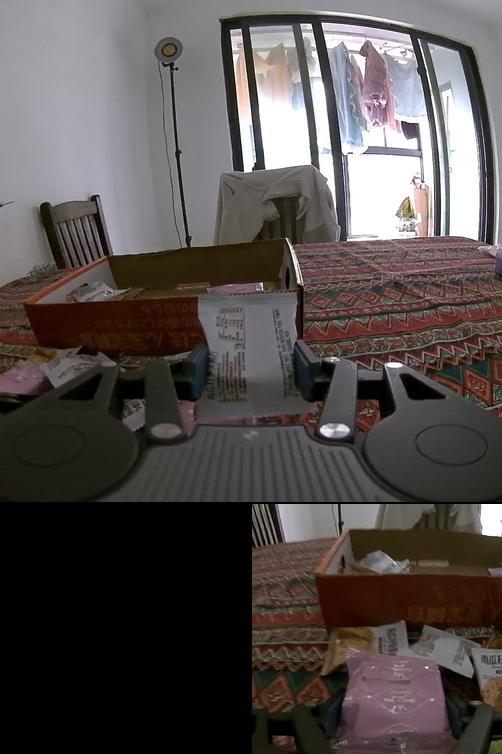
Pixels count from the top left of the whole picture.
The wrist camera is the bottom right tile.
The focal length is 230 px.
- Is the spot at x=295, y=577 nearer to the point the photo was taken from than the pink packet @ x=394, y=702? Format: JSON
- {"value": false}
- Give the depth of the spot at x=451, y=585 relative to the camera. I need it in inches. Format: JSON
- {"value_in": 8.5}
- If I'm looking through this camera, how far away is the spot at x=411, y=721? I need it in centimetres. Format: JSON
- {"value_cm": 11.4}
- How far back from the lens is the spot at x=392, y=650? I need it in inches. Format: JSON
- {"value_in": 8.4}
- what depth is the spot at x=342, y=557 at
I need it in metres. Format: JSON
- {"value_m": 0.337}
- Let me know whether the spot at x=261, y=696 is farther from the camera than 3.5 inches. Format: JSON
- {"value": true}
